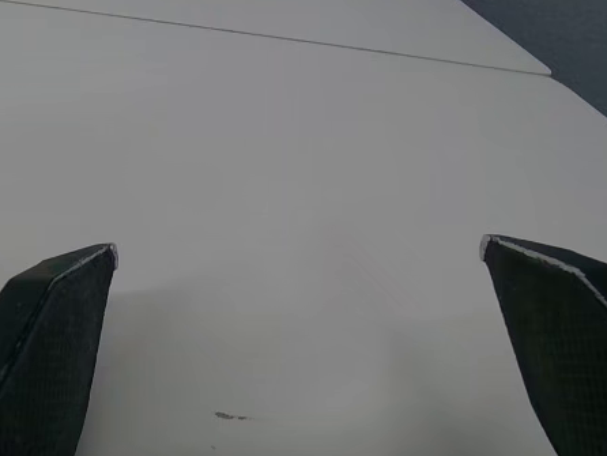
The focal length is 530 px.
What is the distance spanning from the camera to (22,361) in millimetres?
62

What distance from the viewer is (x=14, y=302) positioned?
0.068 meters

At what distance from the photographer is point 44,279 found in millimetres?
73

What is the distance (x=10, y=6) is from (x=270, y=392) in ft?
0.609

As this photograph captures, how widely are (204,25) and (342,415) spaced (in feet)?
0.621

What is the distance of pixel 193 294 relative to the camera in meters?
0.121

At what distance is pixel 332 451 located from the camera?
0.350 ft

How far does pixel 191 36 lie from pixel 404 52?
122 mm

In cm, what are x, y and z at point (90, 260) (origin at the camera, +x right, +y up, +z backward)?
(-3.5, -0.5, -8.5)

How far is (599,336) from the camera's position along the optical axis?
0.240 ft

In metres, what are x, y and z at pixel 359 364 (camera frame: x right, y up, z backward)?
(0.012, -0.031, -0.123)

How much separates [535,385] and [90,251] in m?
0.077

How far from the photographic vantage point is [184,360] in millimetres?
109

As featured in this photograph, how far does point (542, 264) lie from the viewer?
0.286 ft

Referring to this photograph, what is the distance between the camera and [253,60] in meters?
0.225

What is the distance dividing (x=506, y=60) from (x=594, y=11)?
26.9cm

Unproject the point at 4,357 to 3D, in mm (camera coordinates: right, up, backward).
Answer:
(-35, -15, -60)
